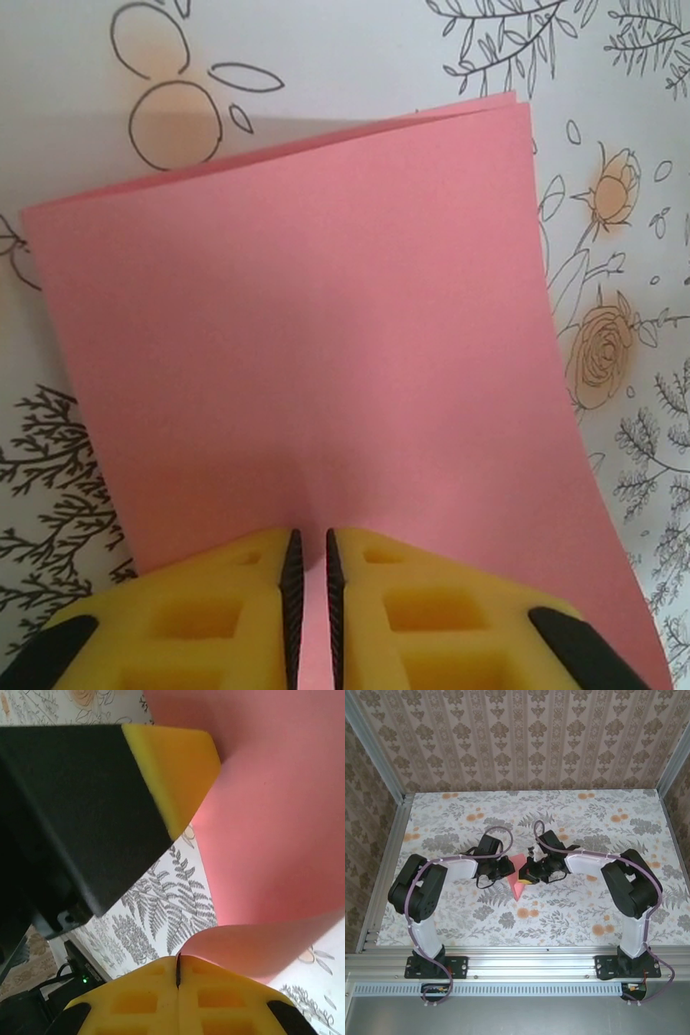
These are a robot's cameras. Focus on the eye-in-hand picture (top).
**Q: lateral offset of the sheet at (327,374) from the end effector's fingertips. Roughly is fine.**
For the sheet at (327,374): 2 mm to the right.

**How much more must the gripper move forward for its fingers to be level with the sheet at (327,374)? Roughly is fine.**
Around 9 mm forward.

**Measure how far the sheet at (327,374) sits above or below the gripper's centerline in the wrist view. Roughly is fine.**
Go 29 mm up.

